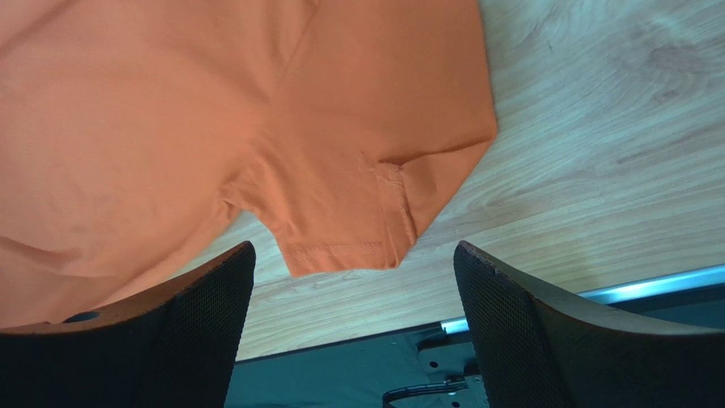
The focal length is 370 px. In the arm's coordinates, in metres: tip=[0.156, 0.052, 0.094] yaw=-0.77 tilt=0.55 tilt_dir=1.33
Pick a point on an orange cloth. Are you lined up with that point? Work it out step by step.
Orange cloth: pixel (197, 109)
Going straight down, the gripper lands at: (399, 177)
Gap right in the image ≈ -0.142 m
Gap up in the image ≈ 0.035 m
Image right, in the arm's axes = (cos(yaw), sin(yaw)) = (cos(-0.77), sin(-0.77)) = (0.718, -0.696)
Image up, in the arm's axes = (-sin(yaw), cos(yaw)) = (0.696, 0.718)
Move = gap right × image right + gap up × image up = -0.142 × (0.718, -0.696) + 0.035 × (0.696, 0.718) = (-0.078, 0.124) m
New position = tip + move = (0.156, 0.052) + (-0.078, 0.124) = (0.078, 0.176) m
Length of the move = √((-0.078)² + 0.124²) = 0.146 m
Lined up (within 0.02 m)? 0.146 ≥ 0.02, so no
